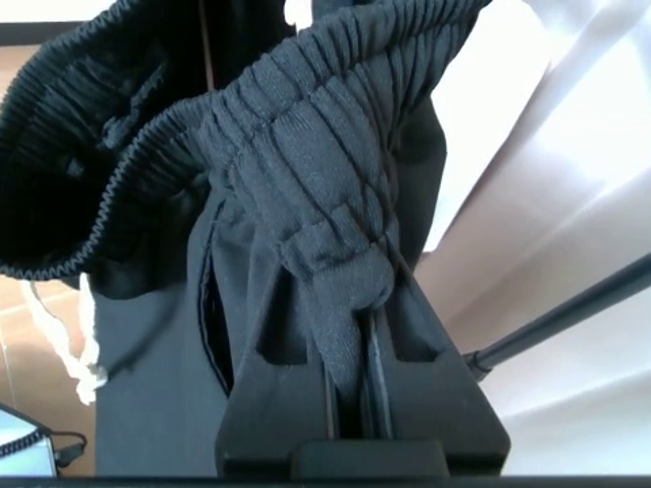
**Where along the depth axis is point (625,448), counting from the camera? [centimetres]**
~70.0 centimetres.

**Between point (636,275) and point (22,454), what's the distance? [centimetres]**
~94.3 centimetres.

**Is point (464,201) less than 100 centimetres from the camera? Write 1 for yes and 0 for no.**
1

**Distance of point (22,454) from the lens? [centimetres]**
~74.4 centimetres.

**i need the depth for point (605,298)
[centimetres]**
~35.3 centimetres.

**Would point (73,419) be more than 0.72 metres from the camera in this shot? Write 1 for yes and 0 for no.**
1

